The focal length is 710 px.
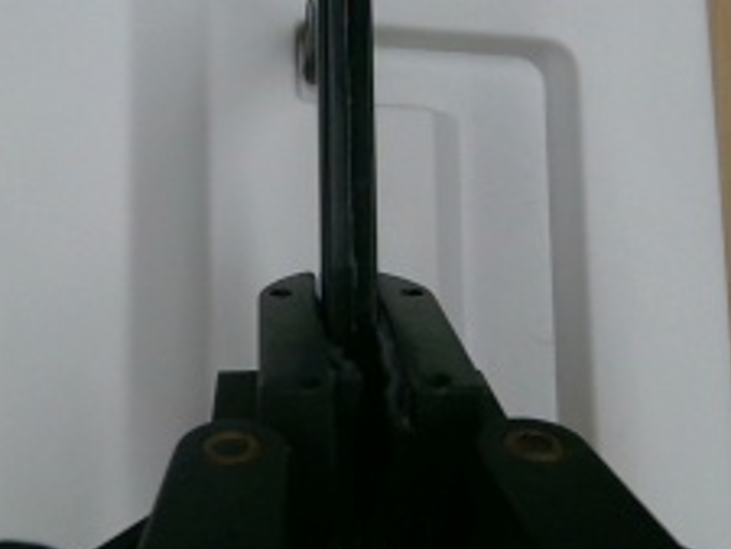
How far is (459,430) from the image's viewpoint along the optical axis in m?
0.08

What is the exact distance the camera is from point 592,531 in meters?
0.07

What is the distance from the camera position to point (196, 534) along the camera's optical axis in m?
0.06

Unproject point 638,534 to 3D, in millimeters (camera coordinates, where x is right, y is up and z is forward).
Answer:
(24, -23, 65)

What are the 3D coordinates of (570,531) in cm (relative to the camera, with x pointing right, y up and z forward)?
(1.8, -2.3, 6.5)

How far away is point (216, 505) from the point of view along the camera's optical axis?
64 mm

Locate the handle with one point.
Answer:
[342,89]

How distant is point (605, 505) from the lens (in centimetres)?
6.9

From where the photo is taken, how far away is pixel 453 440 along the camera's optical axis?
82mm

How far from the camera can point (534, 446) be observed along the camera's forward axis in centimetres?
7.8

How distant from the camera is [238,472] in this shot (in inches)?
2.72
